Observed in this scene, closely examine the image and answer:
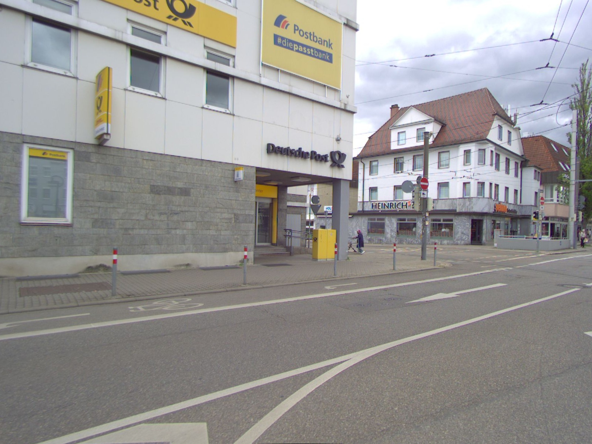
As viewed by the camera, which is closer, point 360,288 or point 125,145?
point 360,288

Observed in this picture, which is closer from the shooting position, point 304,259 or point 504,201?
point 304,259

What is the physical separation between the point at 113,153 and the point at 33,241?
2.96m

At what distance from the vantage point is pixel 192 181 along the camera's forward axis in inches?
465

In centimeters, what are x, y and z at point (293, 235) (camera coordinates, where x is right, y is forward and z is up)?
(-12, 2024, -72)

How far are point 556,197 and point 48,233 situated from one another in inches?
2160

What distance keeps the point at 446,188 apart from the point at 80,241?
3329cm

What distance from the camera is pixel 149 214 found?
11.0 meters

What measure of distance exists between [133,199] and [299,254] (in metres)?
8.54

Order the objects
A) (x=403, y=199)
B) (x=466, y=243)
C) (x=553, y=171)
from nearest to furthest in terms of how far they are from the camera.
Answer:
1. (x=466, y=243)
2. (x=403, y=199)
3. (x=553, y=171)

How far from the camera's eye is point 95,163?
10135 mm

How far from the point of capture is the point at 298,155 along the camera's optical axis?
558 inches

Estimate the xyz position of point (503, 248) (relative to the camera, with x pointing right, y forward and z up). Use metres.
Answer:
(15.00, 26.03, -1.85)

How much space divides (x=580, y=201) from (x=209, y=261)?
41.8 meters

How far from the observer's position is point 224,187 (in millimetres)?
12442

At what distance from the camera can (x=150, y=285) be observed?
8512 mm

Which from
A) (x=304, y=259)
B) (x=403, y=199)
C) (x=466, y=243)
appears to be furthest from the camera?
(x=403, y=199)

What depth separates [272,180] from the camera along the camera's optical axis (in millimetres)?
17735

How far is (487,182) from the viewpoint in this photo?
33919mm

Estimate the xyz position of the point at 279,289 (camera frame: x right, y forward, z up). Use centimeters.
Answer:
(-41, 883, -157)

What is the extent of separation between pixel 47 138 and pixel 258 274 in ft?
21.2

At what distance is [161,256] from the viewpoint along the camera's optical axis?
37.0ft

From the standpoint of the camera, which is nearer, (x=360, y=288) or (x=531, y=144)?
(x=360, y=288)
